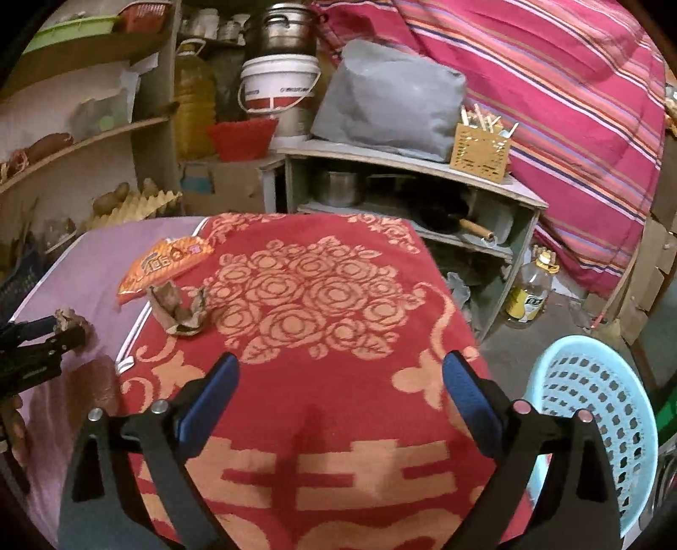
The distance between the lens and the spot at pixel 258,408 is 16 cm.
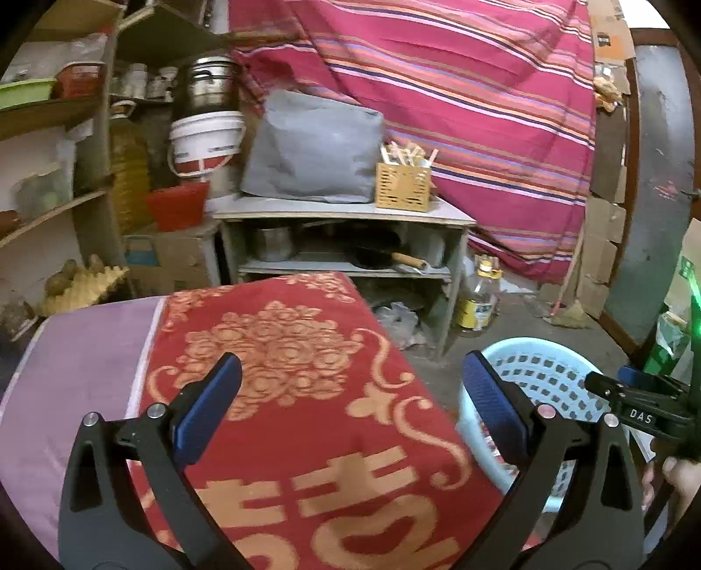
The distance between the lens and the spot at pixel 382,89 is 84 cm.
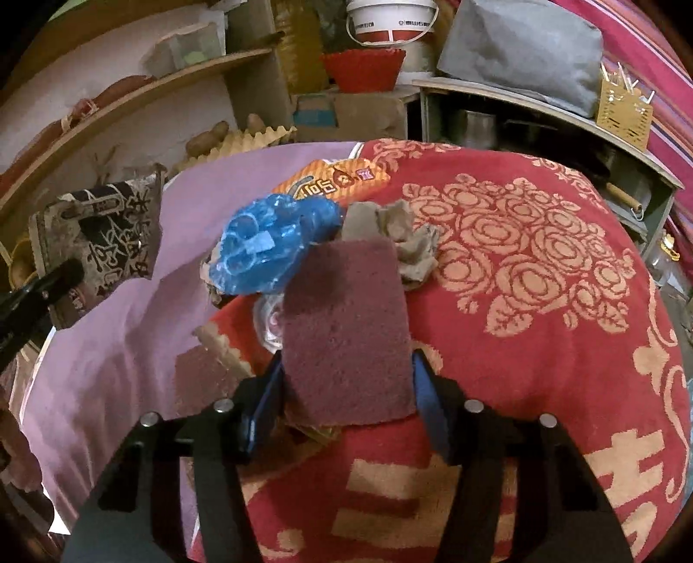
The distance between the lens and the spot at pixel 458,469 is 9 cm.
